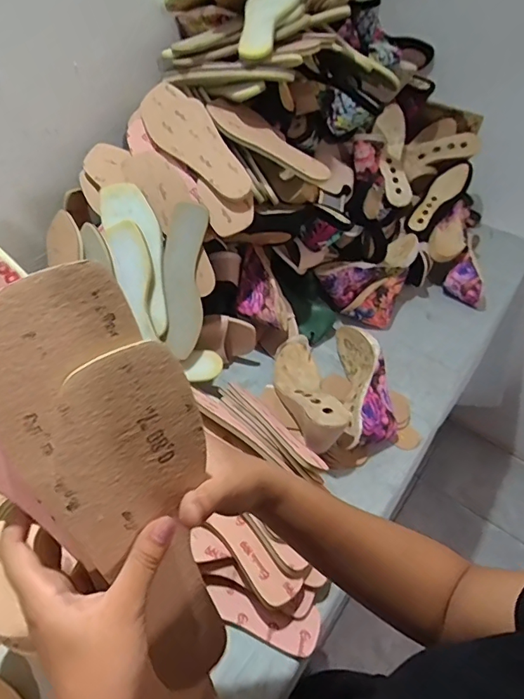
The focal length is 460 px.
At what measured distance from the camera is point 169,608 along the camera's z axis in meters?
0.29

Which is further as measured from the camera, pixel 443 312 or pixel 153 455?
pixel 443 312

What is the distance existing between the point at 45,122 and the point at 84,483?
0.67m

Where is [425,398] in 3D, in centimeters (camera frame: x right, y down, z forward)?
(29.0, 8.6, 81.2)

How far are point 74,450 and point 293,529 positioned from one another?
184 mm

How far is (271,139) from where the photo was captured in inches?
29.24

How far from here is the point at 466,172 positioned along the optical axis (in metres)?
1.08

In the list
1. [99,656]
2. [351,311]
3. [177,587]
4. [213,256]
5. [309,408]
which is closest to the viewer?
[99,656]

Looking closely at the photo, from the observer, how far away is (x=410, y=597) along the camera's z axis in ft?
1.15

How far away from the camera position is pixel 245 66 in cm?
71.6

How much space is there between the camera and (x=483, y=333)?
3.036 feet

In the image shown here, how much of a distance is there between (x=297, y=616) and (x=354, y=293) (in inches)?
22.94

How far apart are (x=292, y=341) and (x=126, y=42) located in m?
0.59

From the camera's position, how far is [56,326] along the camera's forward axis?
24.2cm

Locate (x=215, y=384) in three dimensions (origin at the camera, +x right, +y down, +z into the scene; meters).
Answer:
(-0.083, 0.062, 0.820)

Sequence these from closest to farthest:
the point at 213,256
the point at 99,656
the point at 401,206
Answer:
the point at 99,656 < the point at 213,256 < the point at 401,206

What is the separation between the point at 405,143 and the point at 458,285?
0.42 metres

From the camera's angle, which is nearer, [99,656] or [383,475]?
[99,656]

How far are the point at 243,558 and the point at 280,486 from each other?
24.6cm

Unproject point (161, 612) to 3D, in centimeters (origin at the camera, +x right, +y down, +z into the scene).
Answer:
(-6.3, 16.6, 29.0)

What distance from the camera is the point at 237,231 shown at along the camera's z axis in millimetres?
726

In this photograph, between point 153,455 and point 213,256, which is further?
point 213,256

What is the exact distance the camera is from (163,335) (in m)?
0.71
